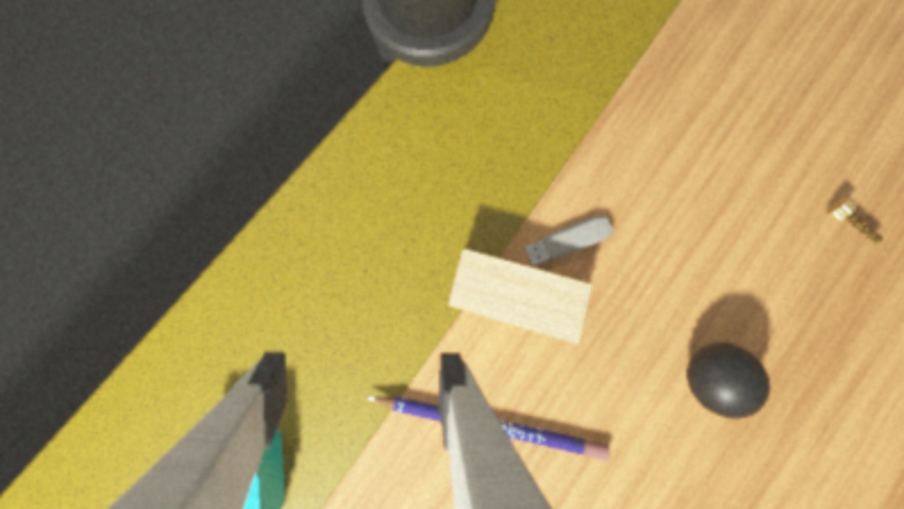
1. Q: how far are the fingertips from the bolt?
About 33.5 cm.
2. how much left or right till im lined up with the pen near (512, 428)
Right by 7.3 cm.
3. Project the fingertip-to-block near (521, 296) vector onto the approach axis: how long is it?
About 18.7 cm.
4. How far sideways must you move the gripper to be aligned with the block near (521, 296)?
Right by 7.7 cm.
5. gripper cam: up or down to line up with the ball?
Down.
